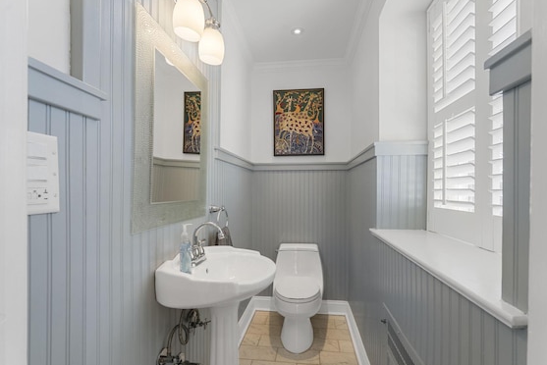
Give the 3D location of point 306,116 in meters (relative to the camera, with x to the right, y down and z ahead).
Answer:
(0.33, -0.64, 2.48)

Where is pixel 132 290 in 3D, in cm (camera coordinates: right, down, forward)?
(-48, 37, 89)

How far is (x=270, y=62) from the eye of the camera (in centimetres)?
250

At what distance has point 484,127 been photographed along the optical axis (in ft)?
3.25

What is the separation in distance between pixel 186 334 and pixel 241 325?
920 millimetres

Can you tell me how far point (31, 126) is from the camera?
0.57m

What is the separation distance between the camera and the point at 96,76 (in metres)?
0.74

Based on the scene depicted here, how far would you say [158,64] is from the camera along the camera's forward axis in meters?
1.05

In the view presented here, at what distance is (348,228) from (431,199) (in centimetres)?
105

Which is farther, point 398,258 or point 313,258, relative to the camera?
point 313,258

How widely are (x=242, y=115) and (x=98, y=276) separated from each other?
175cm

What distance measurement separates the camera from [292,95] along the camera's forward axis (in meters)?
2.51

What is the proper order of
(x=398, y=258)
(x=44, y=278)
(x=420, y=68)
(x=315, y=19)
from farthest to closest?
1. (x=315, y=19)
2. (x=420, y=68)
3. (x=398, y=258)
4. (x=44, y=278)

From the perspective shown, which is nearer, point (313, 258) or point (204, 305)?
point (204, 305)

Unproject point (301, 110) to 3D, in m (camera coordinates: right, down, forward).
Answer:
(0.28, -0.70, 2.50)

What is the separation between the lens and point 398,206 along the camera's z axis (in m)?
1.46

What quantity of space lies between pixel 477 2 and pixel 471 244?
100 cm

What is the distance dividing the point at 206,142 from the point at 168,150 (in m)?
0.38

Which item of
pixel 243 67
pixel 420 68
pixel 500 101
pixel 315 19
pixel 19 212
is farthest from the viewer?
pixel 243 67

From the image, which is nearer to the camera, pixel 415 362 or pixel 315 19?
pixel 415 362

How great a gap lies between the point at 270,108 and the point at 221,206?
1.28m

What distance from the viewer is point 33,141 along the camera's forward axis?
22.4 inches

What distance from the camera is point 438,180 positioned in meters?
1.32
